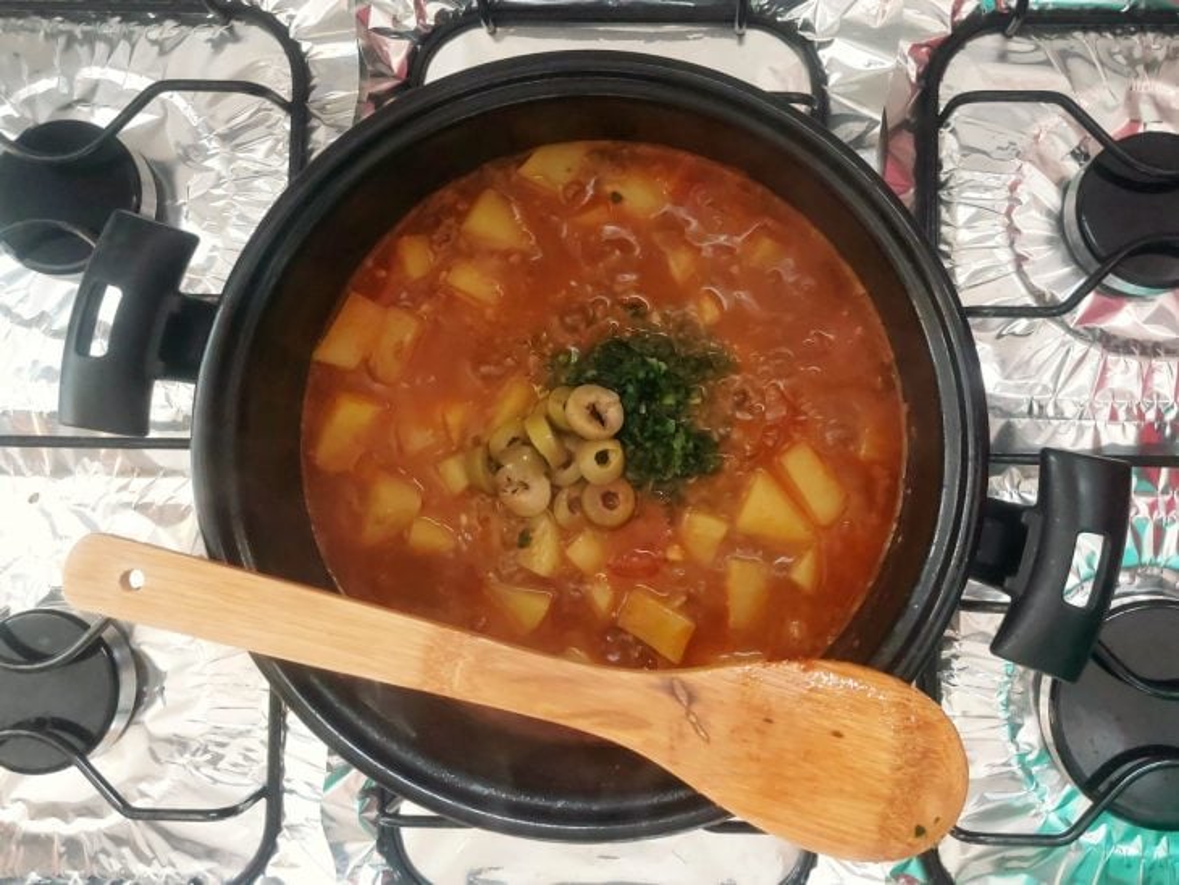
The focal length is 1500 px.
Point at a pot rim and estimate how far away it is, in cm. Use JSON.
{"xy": [535, 89], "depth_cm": 50.8}
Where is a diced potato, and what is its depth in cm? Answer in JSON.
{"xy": [656, 624], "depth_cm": 53.7}
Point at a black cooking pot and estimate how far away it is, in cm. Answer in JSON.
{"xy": [336, 247], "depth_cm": 53.8}
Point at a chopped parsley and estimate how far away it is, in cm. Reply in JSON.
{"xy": [656, 399], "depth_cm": 53.8}
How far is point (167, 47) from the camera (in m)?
0.594
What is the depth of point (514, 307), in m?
0.554
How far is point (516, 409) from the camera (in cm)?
54.7
